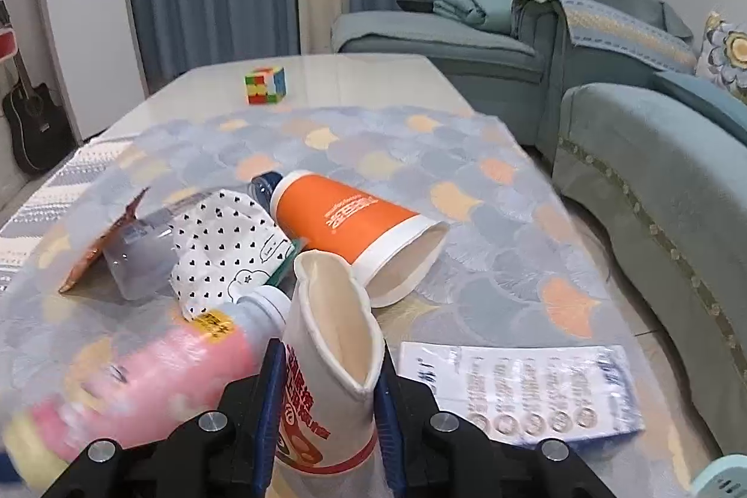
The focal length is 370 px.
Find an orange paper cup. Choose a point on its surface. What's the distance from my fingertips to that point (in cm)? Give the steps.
Where the fingertips would meet: at (332, 366), depth: about 12.9 cm
Orange paper cup: at (390, 245), depth: about 21.8 cm
Ahead = object depth - fingertip depth = 21.8 - 12.9 = 8.9 cm
Right of the fingertips: about 3.5 cm
Down from the fingertips: about -4.7 cm
Total distance = sqrt(ahead^2 + right^2 + down^2) = sqrt(8.9^2 + 3.5^2 + (-4.7)^2) = 10.7 cm
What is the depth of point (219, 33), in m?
1.79
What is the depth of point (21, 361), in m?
0.21
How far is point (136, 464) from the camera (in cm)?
6.5
